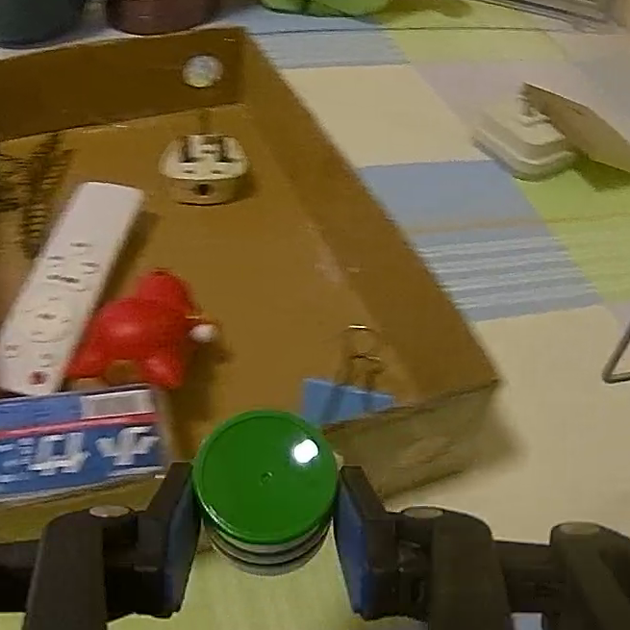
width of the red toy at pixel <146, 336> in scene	4.9 cm
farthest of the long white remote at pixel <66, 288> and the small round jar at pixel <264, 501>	the long white remote
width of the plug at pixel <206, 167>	5.4 cm
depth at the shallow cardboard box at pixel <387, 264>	34.4 cm
